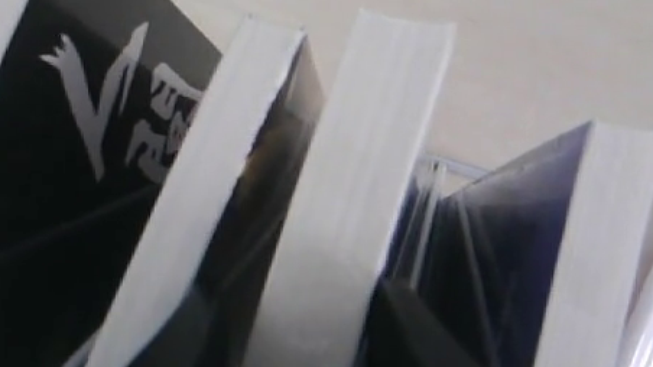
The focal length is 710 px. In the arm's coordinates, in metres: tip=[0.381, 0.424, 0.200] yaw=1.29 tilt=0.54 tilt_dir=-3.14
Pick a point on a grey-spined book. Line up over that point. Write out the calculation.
Grey-spined book: at (380, 130)
Spot straight below the gripper: (302, 332)
Offset right in the image ≈ 0.015 m
Offset up in the image ≈ 0.032 m
Image right, in the arm's axes = (cos(yaw), sin(yaw)) = (cos(1.29), sin(1.29)) = (0.277, 0.961)
Image up, in the arm's axes = (-sin(yaw), cos(yaw)) = (-0.961, 0.277)
Move = offset right · image right + offset up · image up = 0.015 · (0.277, 0.961) + 0.032 · (-0.961, 0.277) = (-0.027, 0.023) m
Goal = tip + move = (0.381, 0.424) + (-0.027, 0.023) = (0.354, 0.447) m
Distance to move = √((-0.027)² + 0.023²) = 0.035 m
Lined up before the move (within 0.02 m)? 0.035 ≥ 0.02, so no
